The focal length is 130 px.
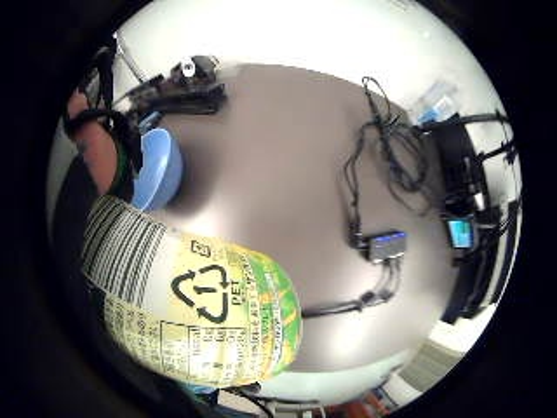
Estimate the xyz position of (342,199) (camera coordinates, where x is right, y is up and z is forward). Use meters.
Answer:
(0.098, 0.003, 0.207)

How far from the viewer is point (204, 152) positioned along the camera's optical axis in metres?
0.213

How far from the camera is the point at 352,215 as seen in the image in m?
0.203

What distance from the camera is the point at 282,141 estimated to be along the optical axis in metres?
0.218

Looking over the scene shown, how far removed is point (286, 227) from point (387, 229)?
19.3 cm

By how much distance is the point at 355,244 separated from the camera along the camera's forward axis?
19.2 centimetres

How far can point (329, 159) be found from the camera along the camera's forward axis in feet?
0.710

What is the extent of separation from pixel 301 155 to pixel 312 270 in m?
0.190

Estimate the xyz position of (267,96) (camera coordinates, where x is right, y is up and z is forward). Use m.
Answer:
(-0.034, 0.227, 0.235)

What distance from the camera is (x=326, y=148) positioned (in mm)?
219

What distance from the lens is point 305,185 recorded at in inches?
8.20

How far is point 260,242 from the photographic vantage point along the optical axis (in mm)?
194

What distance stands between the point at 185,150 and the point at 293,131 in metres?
0.218

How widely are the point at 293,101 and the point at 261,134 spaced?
109mm

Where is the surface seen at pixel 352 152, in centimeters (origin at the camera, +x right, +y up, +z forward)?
(13.1, 9.2, 22.0)

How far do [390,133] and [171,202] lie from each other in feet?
1.632

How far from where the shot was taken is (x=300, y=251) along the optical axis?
19.4cm

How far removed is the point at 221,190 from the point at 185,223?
0.305ft
